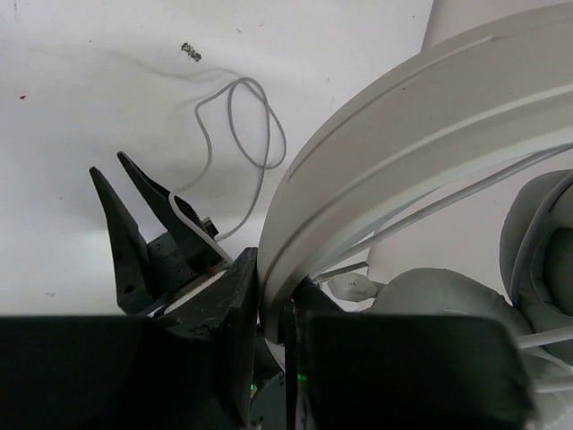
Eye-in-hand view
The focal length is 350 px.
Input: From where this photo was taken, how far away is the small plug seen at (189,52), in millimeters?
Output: About 431 mm
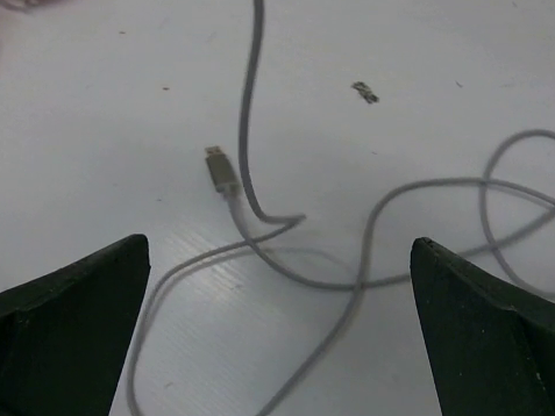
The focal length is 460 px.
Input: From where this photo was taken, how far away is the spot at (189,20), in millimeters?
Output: About 476 mm
